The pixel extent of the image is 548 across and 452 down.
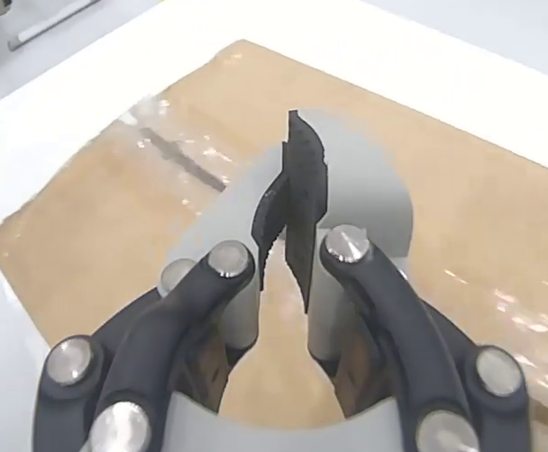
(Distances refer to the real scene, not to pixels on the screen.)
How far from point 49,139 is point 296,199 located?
57.9 cm

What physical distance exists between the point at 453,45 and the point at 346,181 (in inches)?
20.01

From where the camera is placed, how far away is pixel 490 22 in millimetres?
1385

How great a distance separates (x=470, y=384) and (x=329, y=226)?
0.040 meters

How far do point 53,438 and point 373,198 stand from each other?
0.070 metres

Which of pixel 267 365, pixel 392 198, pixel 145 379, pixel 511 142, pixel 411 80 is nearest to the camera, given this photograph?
pixel 145 379

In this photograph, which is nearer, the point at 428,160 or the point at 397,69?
the point at 428,160

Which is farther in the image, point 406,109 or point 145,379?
point 406,109

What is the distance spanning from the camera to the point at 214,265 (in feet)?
0.284

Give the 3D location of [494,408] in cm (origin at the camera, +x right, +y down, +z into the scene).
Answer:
(3.3, 2.8, 6.8)

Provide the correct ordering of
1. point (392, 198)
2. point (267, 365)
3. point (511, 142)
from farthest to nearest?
point (511, 142) → point (267, 365) → point (392, 198)

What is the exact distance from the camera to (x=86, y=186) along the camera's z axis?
11.37 inches

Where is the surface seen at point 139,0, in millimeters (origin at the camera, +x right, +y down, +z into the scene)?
(-652, -1048, 1904)

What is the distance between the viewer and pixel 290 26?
0.600 m

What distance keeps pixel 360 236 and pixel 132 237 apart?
201 mm

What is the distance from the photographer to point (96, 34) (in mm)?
1804

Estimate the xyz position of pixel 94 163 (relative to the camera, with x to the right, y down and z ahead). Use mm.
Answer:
(-124, -42, 297)

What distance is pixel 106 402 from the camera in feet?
0.221

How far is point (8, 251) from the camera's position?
28.0 centimetres

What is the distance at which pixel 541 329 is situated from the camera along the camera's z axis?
181 mm

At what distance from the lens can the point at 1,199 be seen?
54.6 centimetres

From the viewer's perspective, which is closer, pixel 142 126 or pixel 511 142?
pixel 142 126

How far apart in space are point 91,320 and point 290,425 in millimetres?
119
